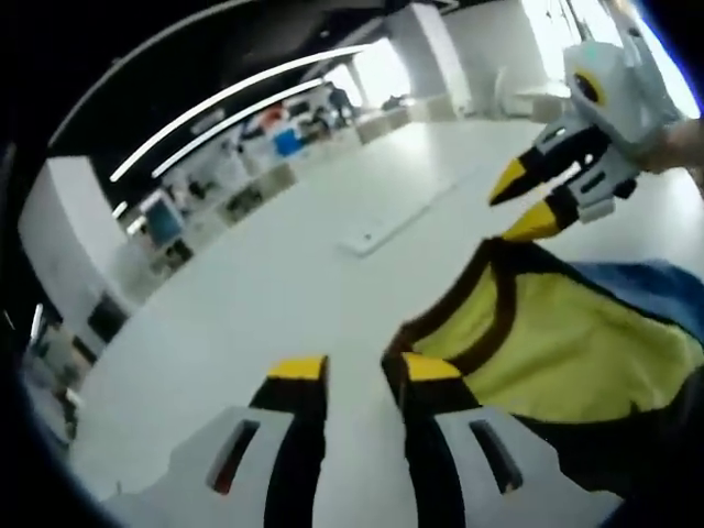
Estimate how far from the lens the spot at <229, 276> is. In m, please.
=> 0.418 metres
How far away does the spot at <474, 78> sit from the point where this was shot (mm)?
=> 3354 millimetres
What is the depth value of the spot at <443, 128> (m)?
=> 0.722 metres
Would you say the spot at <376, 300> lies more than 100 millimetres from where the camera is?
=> yep
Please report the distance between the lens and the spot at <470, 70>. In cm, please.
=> 327.8 centimetres
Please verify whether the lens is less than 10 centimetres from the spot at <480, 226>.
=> nope
